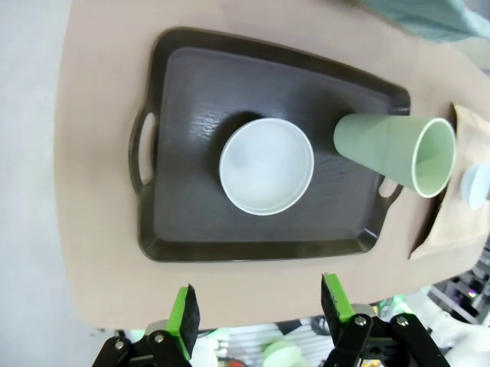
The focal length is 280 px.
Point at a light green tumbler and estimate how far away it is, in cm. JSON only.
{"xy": [400, 147], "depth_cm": 26.6}
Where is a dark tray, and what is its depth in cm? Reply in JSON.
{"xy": [215, 82], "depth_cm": 32.1}
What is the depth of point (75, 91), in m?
0.261
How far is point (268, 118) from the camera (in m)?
0.360
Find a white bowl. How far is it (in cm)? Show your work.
Pixel: (268, 160)
Endpoints: (266, 118), (266, 215)
Size in pixels = 215 - 118 = 97 px
True size: about 12.5 cm
Distance from the camera = focal length * true size / size in pixels = 280 * 12.5 / 97 = 36.1 cm
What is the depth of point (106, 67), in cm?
26.8
